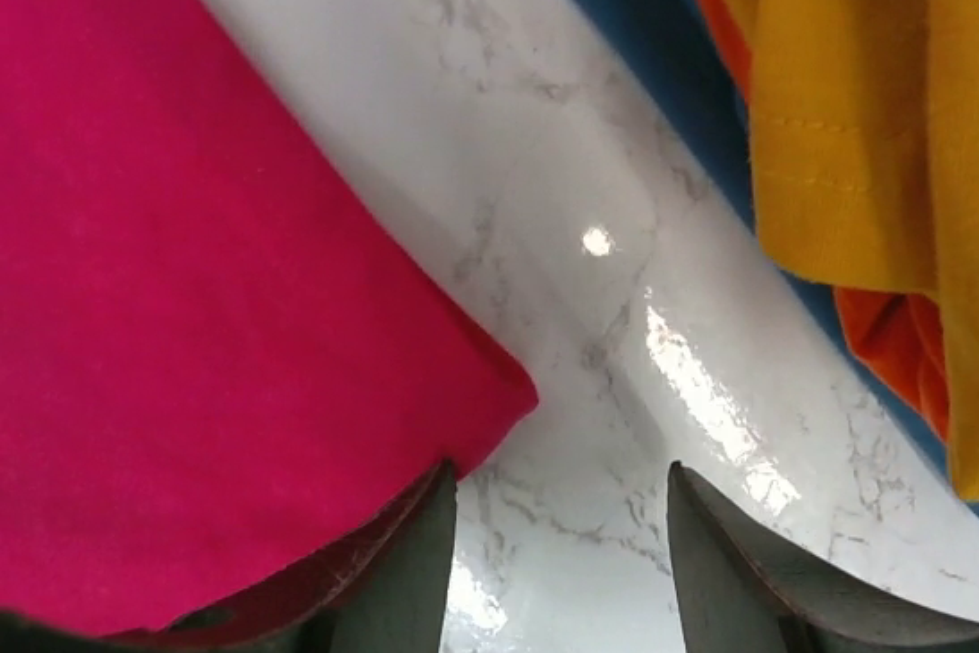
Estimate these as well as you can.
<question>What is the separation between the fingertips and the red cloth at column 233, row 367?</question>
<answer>It measures 7.2 cm.</answer>
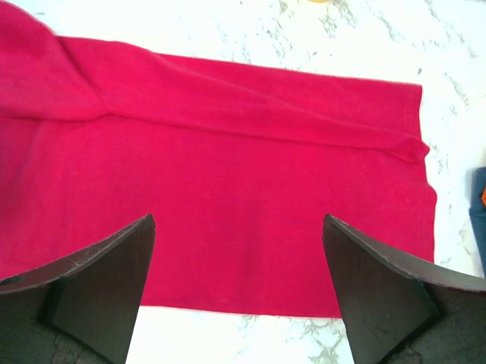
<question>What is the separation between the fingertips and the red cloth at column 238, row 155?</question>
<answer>It measures 24.7 cm.</answer>
